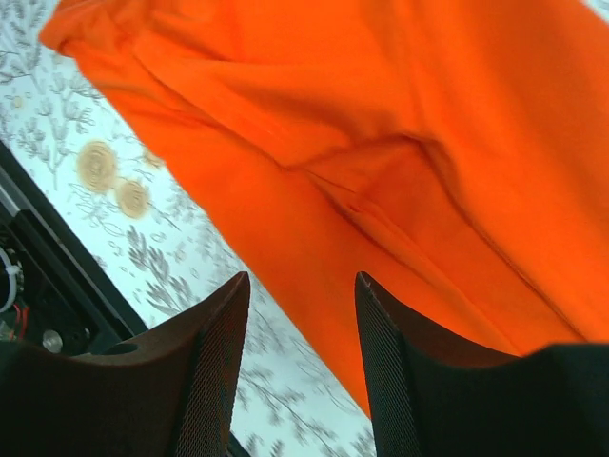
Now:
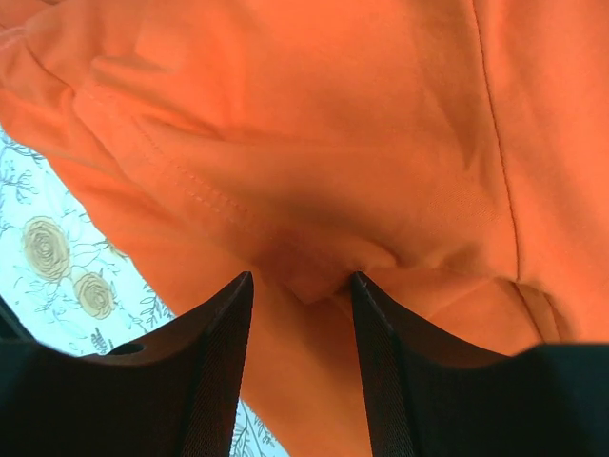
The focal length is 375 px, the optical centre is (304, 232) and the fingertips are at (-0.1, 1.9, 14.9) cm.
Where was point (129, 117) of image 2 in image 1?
[173, 54]
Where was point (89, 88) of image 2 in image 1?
[145, 35]
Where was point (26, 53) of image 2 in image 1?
[104, 12]
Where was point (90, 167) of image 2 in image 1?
[140, 95]
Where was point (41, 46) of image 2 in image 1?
[114, 7]
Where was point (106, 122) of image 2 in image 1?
[155, 59]
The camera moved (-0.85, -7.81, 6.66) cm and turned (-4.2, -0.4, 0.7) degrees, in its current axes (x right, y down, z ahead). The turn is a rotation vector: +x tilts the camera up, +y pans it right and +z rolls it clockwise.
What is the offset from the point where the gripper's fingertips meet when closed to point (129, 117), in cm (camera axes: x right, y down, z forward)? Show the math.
In image 1: (173, 54)
Lens distortion: small
Without the rotation = (173, 54) rotated by (4.2, 0.4, -0.7) degrees = (169, 21)
Shift in y = 21 - 117 = -96 px
Pixels from centre = 21 - 232 = -211 px
Depth = (focal length * move down - pixels from centre * move ahead) / shift = (375 * (-7.81) - (-211) * 6.66) / (-96) = (-2928.75 - (-1405.26)) / (-96) = -1523.49 / (-96) = 15.9 cm
Right of the camera = (x - centre x) * depth / focal length = (129 - 304) * 15.9 / 375 = -7.4 cm
Down from the camera = (y - centre y) * depth / focal length = (117 - 232) * 15.9 / 375 = -4.9 cm
From the fingertips = (right, down, depth) - fingertips = (-7.4, -4.9, 15.9) - (-0.1, 1.9, 14.9) = (-7.3, -6.8, 1.0) cm
Would closing now pinch that exact spot? no
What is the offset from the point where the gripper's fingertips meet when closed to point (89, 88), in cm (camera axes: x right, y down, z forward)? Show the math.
In image 1: (145, 35)
Lens distortion: small
Without the rotation = (145, 35) rotated by (4.2, 0.4, -0.7) degrees = (139, 1)
Shift in y = 1 - 88 = -87 px
Pixels from centre = 1 - 232 = -231 px
Depth = (focal length * move down - pixels from centre * move ahead) / shift = (375 * (-7.81) - (-231) * 6.66) / (-87) = (-2928.75 - (-1538.46)) / (-87) = -1390.29 / (-87) = 16.0 cm
Right of the camera ≈ -9.3 cm
Down from the camera ≈ -6.3 cm
From the fingertips = (right, down, depth) - fingertips = (-9.3, -6.3, 16.0) - (-0.1, 1.9, 14.9) = (-9.2, -8.2, 1.1) cm
Would closing now pinch that exact spot? no
